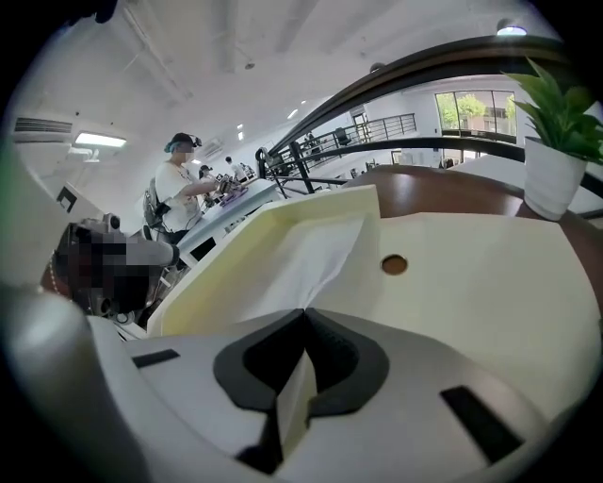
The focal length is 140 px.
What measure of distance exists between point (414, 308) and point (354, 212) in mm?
149

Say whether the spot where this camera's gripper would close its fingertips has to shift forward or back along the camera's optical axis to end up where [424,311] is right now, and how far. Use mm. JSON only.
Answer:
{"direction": "back", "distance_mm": 21}

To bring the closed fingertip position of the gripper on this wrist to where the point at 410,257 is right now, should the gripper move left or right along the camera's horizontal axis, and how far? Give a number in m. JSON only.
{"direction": "right", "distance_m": 0.117}

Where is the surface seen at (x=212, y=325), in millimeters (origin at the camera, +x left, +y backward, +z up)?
(117, -146, -108)

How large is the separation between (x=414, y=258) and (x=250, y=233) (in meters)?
0.230

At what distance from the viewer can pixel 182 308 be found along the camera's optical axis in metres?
0.148

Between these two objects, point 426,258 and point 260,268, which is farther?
point 260,268

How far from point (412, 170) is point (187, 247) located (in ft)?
3.671

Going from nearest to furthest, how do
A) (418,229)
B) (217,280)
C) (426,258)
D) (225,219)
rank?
(426,258) < (418,229) < (217,280) < (225,219)

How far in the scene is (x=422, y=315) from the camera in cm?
8.5

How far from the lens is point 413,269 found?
4.60 inches

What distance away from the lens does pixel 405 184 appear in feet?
0.816

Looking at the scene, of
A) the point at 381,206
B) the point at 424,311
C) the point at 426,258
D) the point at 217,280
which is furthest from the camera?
the point at 381,206

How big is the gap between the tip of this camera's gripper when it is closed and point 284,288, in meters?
0.055

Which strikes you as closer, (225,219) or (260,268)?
(260,268)

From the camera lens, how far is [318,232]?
0.208 metres

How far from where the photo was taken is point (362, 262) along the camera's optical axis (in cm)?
15.1

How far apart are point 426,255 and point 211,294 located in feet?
0.887

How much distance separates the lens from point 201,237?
2.449 feet

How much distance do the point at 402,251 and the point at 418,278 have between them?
3.8 centimetres

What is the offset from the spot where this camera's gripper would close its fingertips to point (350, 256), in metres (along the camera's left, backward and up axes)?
(-0.059, -0.051, 0.036)

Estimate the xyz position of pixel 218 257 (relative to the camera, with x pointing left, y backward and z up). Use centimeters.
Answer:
(12.8, -19.1, -2.4)

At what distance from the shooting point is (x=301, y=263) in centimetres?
17.9

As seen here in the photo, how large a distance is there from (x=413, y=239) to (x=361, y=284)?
84 millimetres

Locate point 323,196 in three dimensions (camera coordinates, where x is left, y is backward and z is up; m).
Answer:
(-0.028, -0.202, 0.065)

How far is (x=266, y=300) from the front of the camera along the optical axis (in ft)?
0.505
